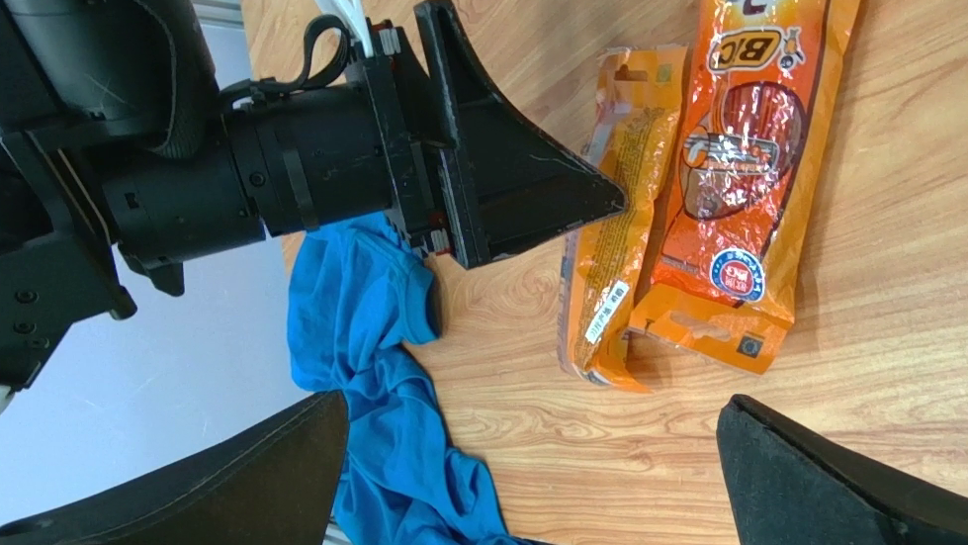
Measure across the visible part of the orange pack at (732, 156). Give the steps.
Real size ≈ 5.8 cm
Edges: (678, 145), (818, 175)
Size in the image = √((818 - 678)² + (175 - 145)²) = 143 px
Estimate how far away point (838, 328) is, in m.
0.245
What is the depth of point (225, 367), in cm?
82.4
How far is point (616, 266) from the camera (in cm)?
29.9
